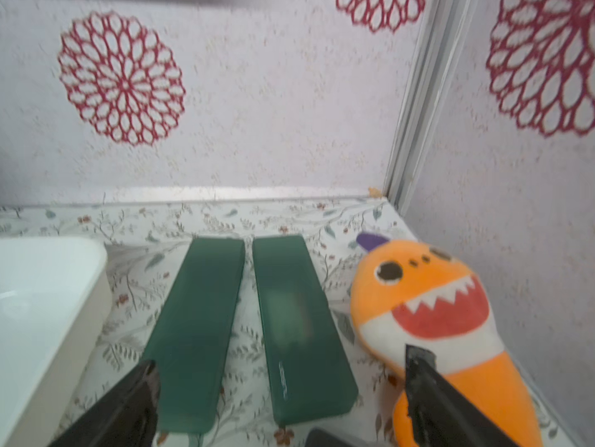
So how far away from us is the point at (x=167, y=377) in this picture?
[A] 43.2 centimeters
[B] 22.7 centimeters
[B] 22.7 centimeters
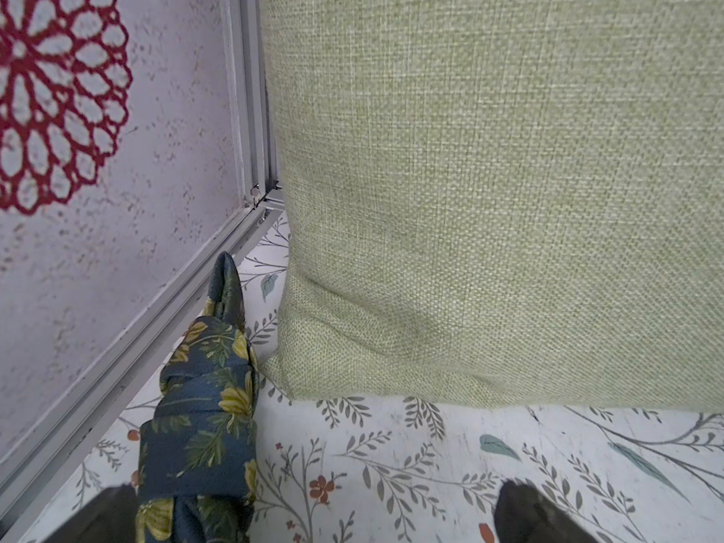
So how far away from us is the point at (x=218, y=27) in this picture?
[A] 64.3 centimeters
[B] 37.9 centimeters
[B] 37.9 centimeters
